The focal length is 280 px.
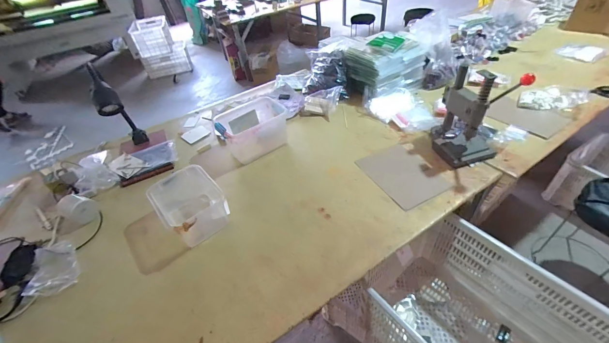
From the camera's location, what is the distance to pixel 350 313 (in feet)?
3.996

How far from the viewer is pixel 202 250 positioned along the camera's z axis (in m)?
0.863

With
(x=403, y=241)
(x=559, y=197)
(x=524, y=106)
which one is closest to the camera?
(x=403, y=241)

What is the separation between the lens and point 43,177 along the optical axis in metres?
1.147

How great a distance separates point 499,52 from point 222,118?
1.670 metres

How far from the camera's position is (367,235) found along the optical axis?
2.841ft

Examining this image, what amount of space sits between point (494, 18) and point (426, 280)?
184.3cm

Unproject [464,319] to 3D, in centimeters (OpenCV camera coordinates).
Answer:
(58.0, 53.4, 100.9)

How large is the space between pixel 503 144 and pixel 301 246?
836 millimetres

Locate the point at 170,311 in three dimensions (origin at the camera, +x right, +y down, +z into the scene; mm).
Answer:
(-372, 389, 775)

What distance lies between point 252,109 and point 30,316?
95.2 cm

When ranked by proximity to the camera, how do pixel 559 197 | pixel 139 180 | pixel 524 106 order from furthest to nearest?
1. pixel 559 197
2. pixel 524 106
3. pixel 139 180

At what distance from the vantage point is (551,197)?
5.725 feet

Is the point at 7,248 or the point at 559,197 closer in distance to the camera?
the point at 7,248

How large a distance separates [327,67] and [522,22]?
143.6cm

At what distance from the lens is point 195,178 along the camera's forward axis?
1.028 meters

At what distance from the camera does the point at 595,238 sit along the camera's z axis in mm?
1438

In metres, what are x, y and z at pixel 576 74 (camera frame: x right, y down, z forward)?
(1.450, -0.514, 1.487)

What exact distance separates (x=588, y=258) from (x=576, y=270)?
0.281 feet

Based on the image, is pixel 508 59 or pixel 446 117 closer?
pixel 446 117

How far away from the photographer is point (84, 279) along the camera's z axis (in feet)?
2.640

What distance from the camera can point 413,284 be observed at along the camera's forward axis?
1.125 m

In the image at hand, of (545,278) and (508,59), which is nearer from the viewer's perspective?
(545,278)
